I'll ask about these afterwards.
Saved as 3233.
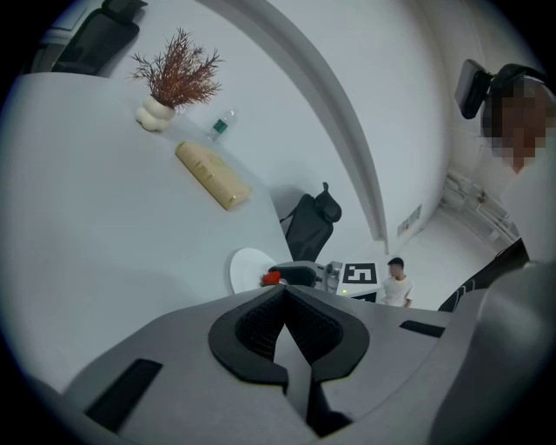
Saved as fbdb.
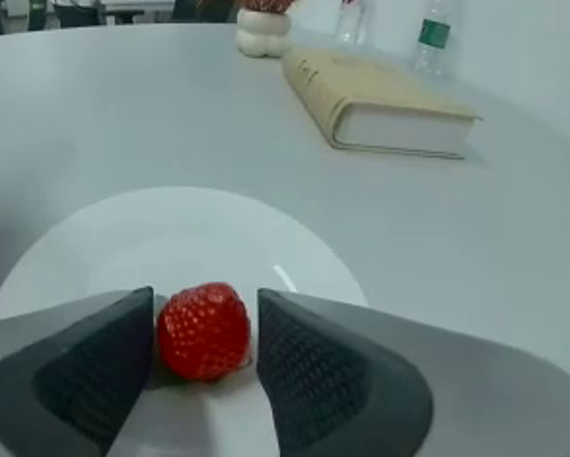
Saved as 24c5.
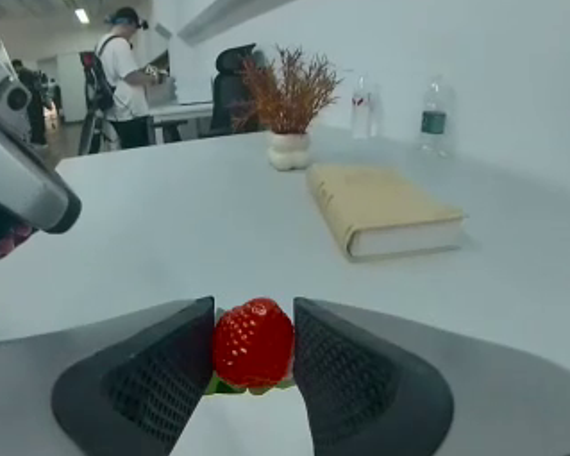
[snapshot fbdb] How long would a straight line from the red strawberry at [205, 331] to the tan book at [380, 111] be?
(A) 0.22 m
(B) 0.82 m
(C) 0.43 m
(A)
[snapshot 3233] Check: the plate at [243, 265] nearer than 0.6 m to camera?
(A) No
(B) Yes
(B)
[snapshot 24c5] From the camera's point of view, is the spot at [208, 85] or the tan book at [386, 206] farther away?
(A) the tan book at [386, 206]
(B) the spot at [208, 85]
(B)
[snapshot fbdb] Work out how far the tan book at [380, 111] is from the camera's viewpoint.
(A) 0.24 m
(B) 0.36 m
(A)
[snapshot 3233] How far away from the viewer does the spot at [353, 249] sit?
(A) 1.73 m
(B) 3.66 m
(A)
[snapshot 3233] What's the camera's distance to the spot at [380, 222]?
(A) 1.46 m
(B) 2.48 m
(A)
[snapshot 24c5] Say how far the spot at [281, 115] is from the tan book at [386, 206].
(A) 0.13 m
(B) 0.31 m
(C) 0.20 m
(B)
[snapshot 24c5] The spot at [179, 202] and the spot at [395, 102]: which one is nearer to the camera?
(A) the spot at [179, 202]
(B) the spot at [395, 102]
(A)
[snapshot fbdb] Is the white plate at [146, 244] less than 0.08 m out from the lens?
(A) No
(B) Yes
(A)
